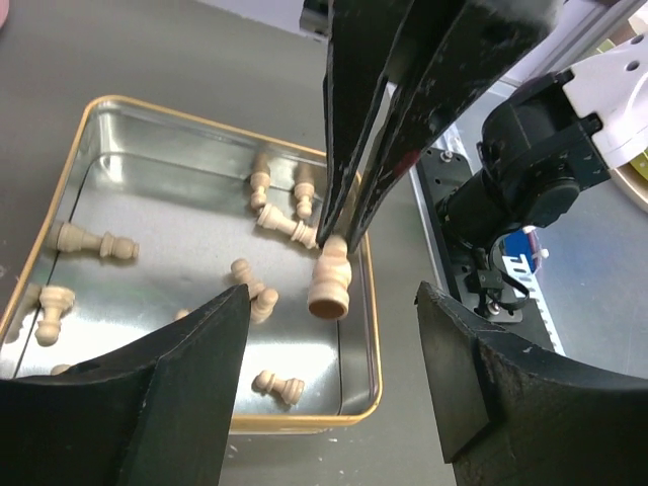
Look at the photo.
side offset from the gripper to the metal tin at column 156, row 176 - Left: 12.7 cm
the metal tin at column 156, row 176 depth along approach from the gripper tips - 13.7 cm
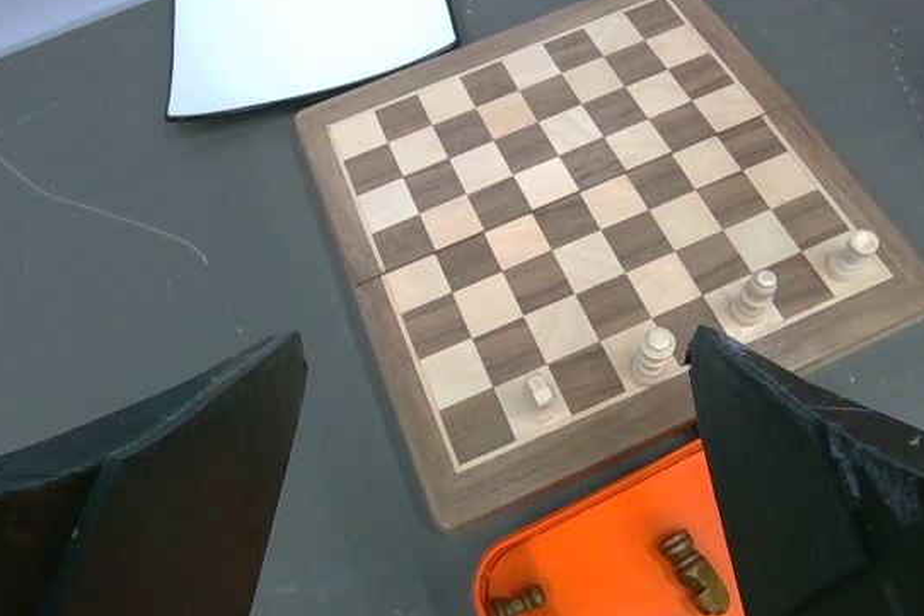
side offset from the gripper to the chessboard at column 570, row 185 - Right: 4.5 cm
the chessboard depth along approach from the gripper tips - 21.1 cm
